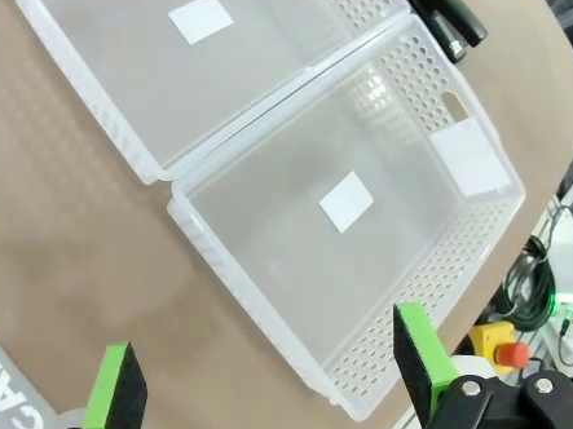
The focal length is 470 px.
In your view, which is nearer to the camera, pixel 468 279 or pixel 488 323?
pixel 468 279

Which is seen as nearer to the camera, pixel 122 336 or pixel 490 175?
pixel 122 336

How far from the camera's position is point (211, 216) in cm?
35.9

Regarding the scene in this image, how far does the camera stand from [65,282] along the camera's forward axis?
0.999ft

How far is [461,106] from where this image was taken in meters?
0.43

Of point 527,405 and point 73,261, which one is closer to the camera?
point 527,405

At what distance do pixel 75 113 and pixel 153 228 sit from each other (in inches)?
4.18

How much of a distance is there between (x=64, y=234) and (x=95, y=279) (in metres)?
0.04

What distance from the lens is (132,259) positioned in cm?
33.0

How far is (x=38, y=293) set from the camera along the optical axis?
294 mm

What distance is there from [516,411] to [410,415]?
549 millimetres

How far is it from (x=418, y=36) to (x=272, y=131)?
168 mm

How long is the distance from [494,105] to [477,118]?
0.539 feet

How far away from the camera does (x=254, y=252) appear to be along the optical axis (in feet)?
1.22

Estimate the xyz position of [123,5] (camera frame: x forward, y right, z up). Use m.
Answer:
(0.350, -0.134, 0.175)

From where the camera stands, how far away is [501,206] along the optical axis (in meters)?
0.44

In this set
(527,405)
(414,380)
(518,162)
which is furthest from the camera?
(518,162)

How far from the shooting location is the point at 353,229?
420 mm

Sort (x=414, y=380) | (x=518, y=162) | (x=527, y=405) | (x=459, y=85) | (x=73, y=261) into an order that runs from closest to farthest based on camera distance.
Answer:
(x=527, y=405) < (x=414, y=380) < (x=73, y=261) < (x=459, y=85) < (x=518, y=162)

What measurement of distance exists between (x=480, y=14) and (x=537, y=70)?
0.14 meters

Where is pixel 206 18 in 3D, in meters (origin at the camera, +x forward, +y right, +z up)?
(0.383, -0.069, 0.172)

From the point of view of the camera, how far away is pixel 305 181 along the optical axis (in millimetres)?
404

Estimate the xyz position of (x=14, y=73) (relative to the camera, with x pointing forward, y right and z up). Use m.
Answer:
(0.304, -0.205, 0.107)
